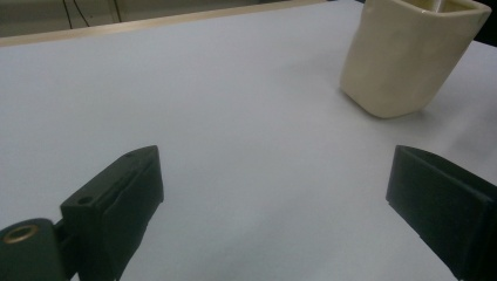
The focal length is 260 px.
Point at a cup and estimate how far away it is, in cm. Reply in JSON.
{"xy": [404, 55], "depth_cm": 21.6}
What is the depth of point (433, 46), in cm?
20.9
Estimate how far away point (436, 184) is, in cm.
7.1
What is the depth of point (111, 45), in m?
0.351
